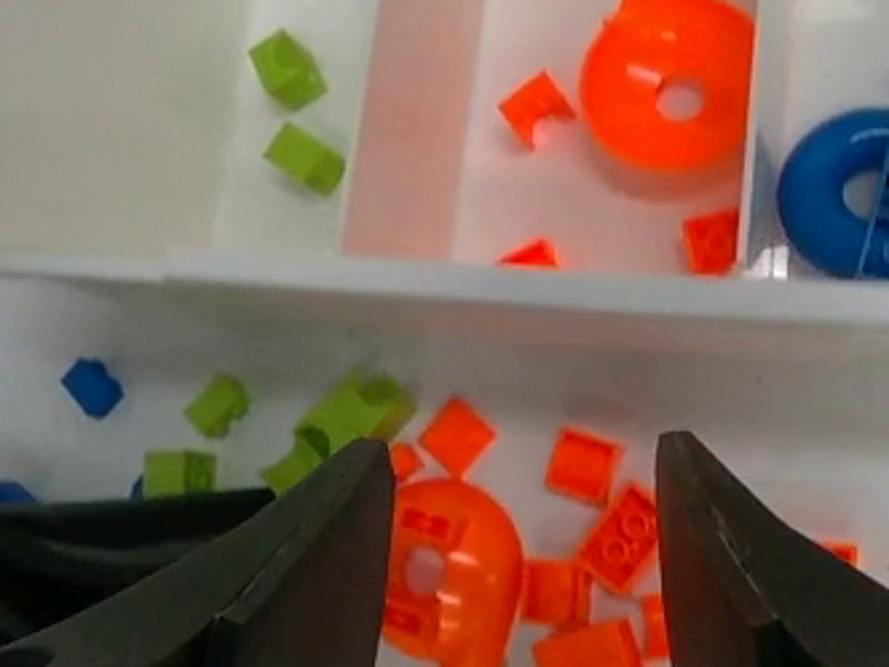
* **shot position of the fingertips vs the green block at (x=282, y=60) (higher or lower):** lower
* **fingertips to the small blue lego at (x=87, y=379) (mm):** 209
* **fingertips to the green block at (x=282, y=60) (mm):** 196
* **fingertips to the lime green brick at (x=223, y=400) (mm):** 172
